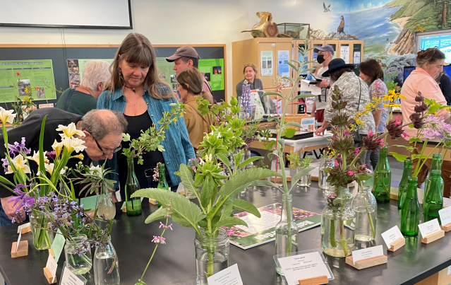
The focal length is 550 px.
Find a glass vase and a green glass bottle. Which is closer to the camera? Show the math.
Glass vase: pixel (286, 230), depth ≈ 169.1 cm
Green glass bottle: pixel (411, 210), depth ≈ 194.9 cm
Compare the depths: 169.1 < 194.9
Answer: glass vase
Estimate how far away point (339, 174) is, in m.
1.68
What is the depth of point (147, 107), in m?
2.83
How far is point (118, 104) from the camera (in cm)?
280.3
